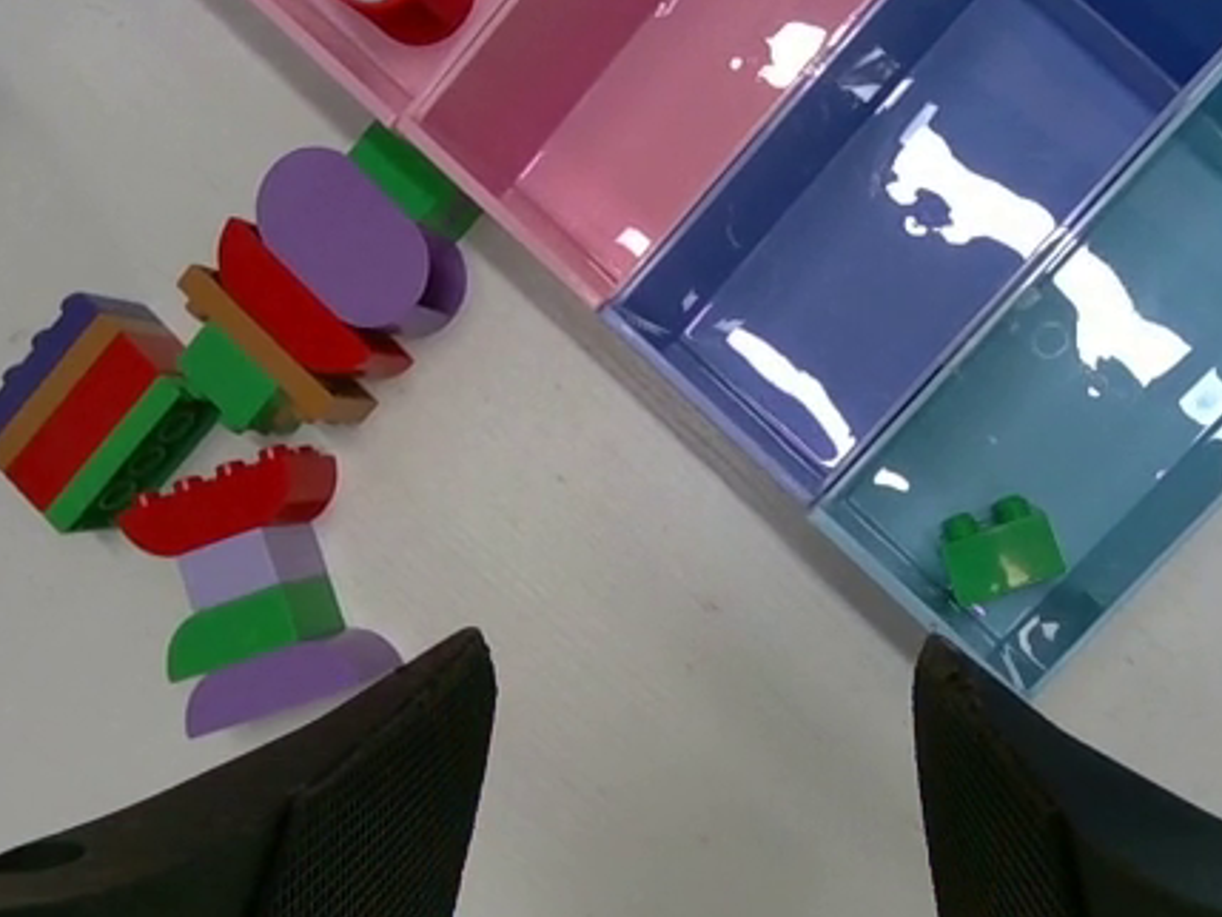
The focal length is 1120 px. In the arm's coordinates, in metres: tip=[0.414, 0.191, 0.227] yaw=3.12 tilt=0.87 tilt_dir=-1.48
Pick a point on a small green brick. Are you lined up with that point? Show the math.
Small green brick: pixel (294, 613)
Where the gripper would land, going straight down: (816, 566)
Error right in the picture ≈ -0.166 m
Error up in the picture ≈ -0.017 m
Picture right, in the arm's axes = (cos(yaw), sin(yaw)) = (cos(3.12), sin(3.12)) = (-1.000, 0.022)
Picture up, in the arm's axes = (-sin(yaw), cos(yaw)) = (-0.022, -1.000)
Move = error right · picture right + error up · picture up = -0.166 · (-1.000, 0.022) + (-0.017) · (-0.022, -1.000) = (0.166, 0.013) m
New position = tip + move = (0.414, 0.191) + (0.166, 0.013) = (0.580, 0.204) m
Distance to move = √(0.166² + 0.013²) = 0.167 m
Lined up (within 0.02 m)? 0.167 ≥ 0.02, so no
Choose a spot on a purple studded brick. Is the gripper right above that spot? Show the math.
Purple studded brick: pixel (300, 673)
Where the gripper would land, going straight down: (816, 566)
Error right in the picture ≈ -0.162 m
Error up in the picture ≈ -0.036 m
Picture right, in the arm's axes = (cos(yaw), sin(yaw)) = (cos(3.12), sin(3.12)) = (-1.000, 0.022)
Picture up, in the arm's axes = (-sin(yaw), cos(yaw)) = (-0.022, -1.000)
Move = error right · picture right + error up · picture up = -0.162 · (-1.000, 0.022) + (-0.036) · (-0.022, -1.000) = (0.163, 0.032) m
New position = tip + move = (0.414, 0.191) + (0.163, 0.032) = (0.577, 0.223) m
Distance to move = √(0.163² + 0.032²) = 0.166 m
Lined up (within 0.02 m)? 0.166 ≥ 0.02, so no
